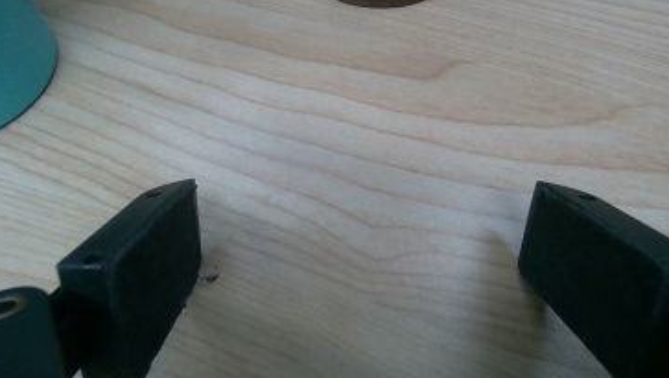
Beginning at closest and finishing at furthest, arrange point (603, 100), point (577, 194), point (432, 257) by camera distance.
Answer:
point (577, 194) < point (432, 257) < point (603, 100)

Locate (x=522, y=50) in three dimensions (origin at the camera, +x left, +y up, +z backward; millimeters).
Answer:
(-64, 47, -137)

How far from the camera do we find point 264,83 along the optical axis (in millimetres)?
128

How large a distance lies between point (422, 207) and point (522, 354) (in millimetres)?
42

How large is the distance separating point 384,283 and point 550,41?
10.4 centimetres

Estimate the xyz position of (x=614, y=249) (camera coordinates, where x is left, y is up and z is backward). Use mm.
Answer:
(-46, -10, -67)

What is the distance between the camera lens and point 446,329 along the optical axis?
0.313ft

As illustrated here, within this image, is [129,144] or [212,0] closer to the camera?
[129,144]

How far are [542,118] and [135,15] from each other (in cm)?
14.3

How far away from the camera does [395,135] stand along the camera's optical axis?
0.120 meters

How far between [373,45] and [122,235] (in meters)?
0.104

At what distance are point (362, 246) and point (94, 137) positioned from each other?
3.40 inches

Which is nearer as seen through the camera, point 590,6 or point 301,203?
point 301,203

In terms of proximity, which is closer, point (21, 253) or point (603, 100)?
point (21, 253)

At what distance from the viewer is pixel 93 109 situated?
12.2 centimetres

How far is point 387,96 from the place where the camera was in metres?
0.127

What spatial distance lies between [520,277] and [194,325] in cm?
8.1

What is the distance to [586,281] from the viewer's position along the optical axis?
0.073 metres

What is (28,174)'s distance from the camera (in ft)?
0.366

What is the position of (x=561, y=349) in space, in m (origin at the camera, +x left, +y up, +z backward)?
(-0.052, -0.037, -0.094)

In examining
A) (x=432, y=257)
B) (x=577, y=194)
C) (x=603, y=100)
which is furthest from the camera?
(x=603, y=100)

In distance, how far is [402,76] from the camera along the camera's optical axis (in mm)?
131

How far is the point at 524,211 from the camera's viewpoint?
0.361 ft
